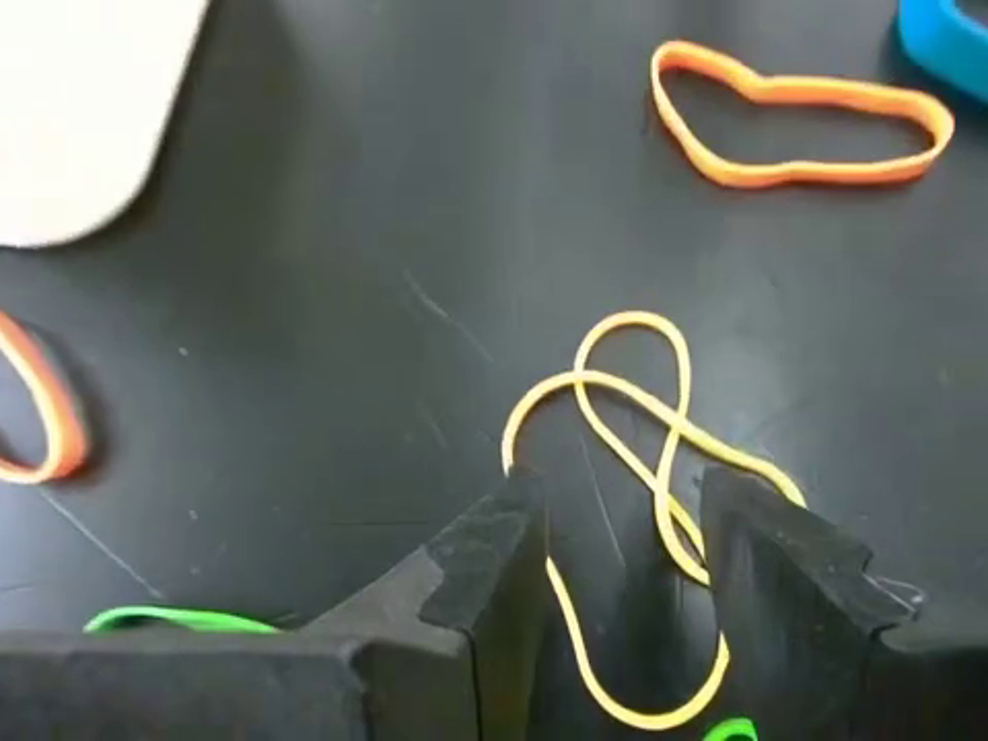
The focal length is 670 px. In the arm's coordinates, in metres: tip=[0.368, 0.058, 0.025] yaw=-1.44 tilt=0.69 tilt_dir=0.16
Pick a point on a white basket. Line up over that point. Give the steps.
White basket: pixel (25, 103)
Spot straight below the gripper: (618, 518)
Error right in the image ≈ -0.144 m
Error up in the image ≈ 0.100 m
Image right, in the arm's axes = (cos(yaw), sin(yaw)) = (cos(-1.44), sin(-1.44)) = (0.130, -0.991)
Image up, in the arm's axes = (-sin(yaw), cos(yaw)) = (0.991, 0.130)
Move = error right × image right + error up × image up = -0.144 × (0.130, -0.991) + 0.100 × (0.991, 0.130) = (0.080, 0.156) m
Goal = tip + move = (0.368, 0.058) + (0.080, 0.156) = (0.448, 0.214) m
Distance to move = √(0.080² + 0.156²) = 0.175 m
Lined up before moving (within 0.02 m)? 0.175 ≥ 0.02, so no
